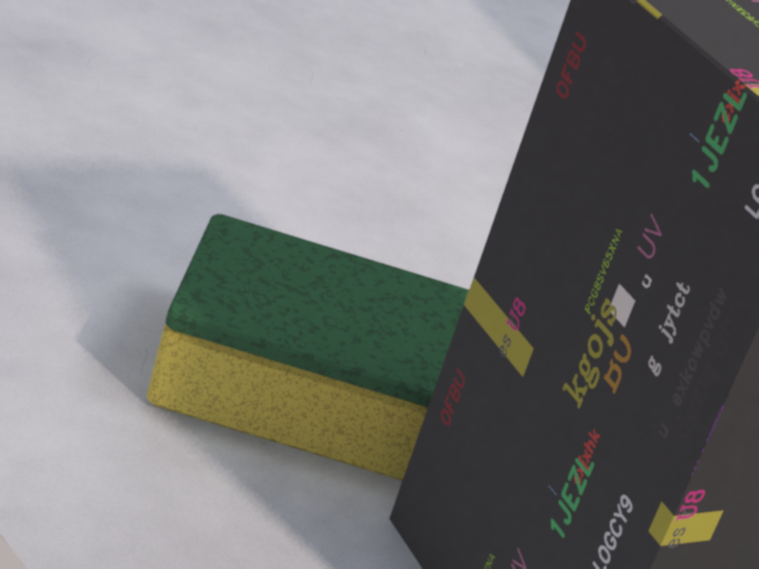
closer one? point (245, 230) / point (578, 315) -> point (578, 315)
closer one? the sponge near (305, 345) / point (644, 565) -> point (644, 565)
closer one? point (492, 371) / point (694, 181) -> point (694, 181)
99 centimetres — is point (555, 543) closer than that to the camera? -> yes
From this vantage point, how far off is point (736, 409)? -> about 41.0 centimetres
